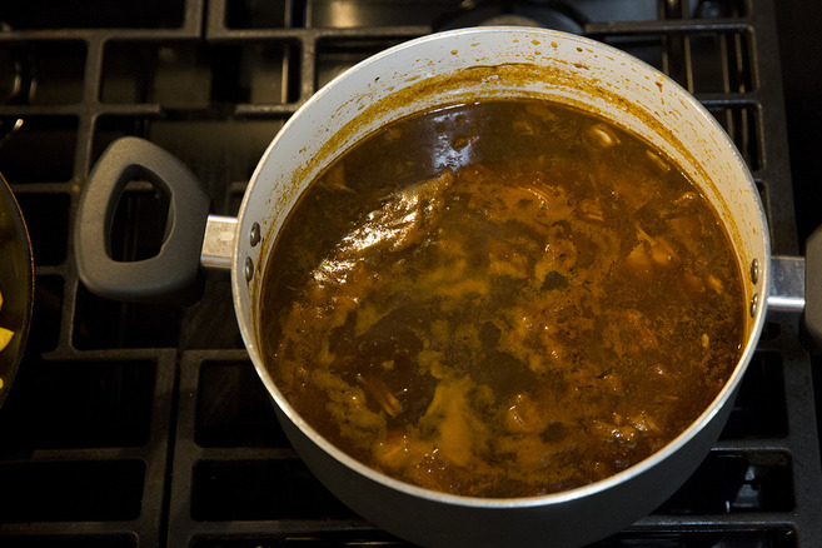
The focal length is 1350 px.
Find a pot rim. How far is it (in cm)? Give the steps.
Location: (532, 499)
Endpoints: (239, 315), (768, 267)
Size in pixels = √((768 − 239)² + (315 − 267)²) = 531 px
True size ≈ 24.1 cm
Distance from the camera = focal length × true size / size in pixels = 1350 × 24.1 / 531 = 61.3 cm
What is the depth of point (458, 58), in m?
0.736
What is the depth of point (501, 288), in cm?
71.2
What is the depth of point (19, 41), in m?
0.804
